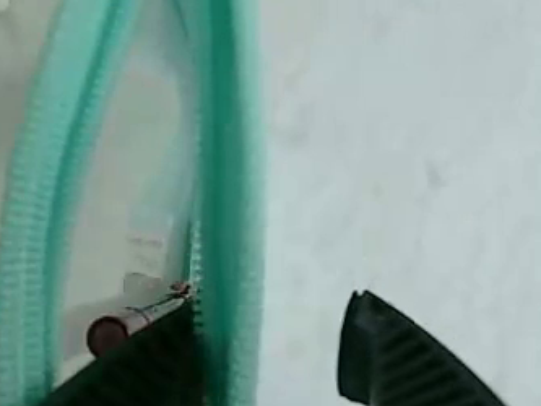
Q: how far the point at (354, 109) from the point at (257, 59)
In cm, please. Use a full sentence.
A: The actual distance between the point at (354, 109) and the point at (257, 59) is close to 5cm.
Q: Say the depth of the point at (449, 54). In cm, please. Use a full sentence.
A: The distance between the camera and the point at (449, 54) comes out to 33cm.
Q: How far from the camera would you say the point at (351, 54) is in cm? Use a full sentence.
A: The point at (351, 54) is at a depth of 32cm.
